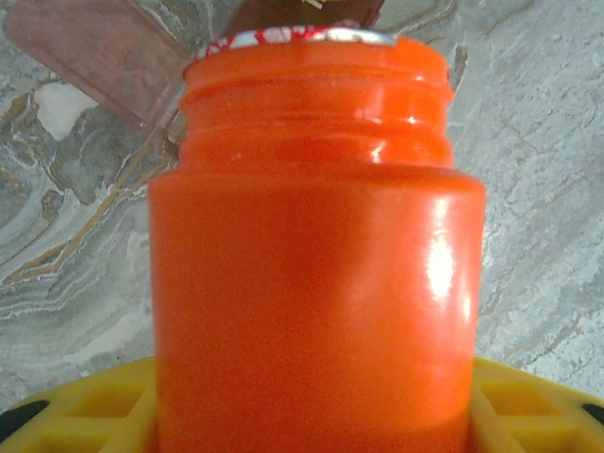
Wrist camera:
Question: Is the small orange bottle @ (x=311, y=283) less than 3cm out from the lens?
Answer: no

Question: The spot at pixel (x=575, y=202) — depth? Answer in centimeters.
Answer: Depth: 15.6cm.

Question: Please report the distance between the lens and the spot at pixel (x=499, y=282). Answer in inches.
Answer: Depth: 5.8in.

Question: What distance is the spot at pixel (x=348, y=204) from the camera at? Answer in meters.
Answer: It's roughly 0.049m from the lens.

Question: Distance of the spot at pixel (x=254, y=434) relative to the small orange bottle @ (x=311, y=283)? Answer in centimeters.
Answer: It comes to 2.4cm.

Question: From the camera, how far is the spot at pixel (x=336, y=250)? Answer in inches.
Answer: It's about 1.9in away.

